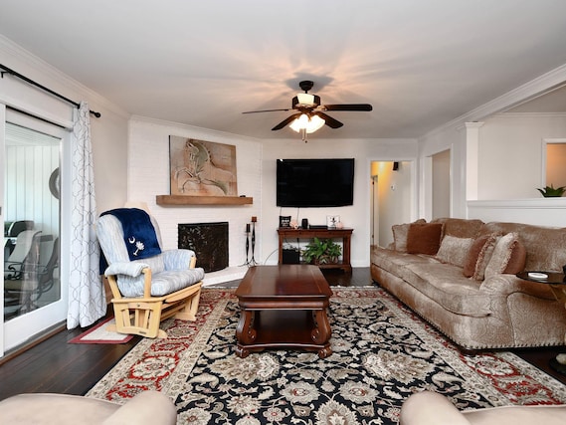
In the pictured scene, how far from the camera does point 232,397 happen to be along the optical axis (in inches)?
71.7

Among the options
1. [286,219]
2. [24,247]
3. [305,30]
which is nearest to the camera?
[305,30]

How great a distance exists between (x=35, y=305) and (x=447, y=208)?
5964mm

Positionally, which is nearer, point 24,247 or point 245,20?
point 245,20

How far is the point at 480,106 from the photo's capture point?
404 centimetres

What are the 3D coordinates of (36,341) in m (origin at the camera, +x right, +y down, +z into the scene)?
(-1.99, 1.04, 2.55)

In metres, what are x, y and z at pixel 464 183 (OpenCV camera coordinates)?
(2.42, -0.39, 4.46)

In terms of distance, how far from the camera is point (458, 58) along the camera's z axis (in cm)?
272

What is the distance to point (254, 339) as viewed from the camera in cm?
240

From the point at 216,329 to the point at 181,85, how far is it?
2372 mm

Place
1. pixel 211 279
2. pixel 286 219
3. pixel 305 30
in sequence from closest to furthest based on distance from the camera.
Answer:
1. pixel 305 30
2. pixel 211 279
3. pixel 286 219

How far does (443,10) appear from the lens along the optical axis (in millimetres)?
2036

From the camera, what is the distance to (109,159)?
12.5 ft

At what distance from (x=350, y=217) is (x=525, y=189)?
252 cm

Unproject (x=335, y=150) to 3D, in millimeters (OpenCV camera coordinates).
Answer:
(936, -1104, 5862)

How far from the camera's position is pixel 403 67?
9.36 ft

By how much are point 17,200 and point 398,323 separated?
346 centimetres

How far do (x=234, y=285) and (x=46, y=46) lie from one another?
336 cm

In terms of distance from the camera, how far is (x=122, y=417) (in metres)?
0.85

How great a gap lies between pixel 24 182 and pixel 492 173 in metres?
5.27

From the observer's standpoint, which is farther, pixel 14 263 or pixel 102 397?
pixel 14 263

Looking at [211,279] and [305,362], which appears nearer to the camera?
[305,362]

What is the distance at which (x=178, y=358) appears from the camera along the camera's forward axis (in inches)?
90.5
